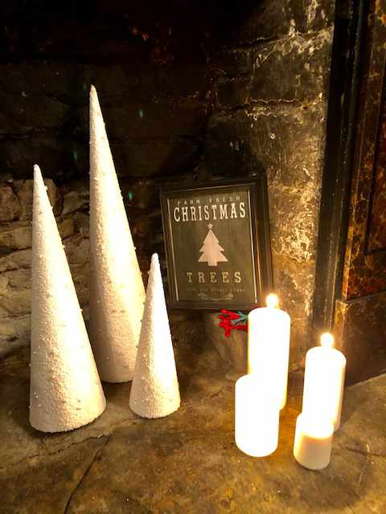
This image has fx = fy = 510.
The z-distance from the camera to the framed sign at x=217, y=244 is 103.6cm.
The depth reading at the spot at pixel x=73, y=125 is 100.1cm.
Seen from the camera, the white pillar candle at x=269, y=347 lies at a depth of 89.5cm.
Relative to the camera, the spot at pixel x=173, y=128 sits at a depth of 107.7cm.
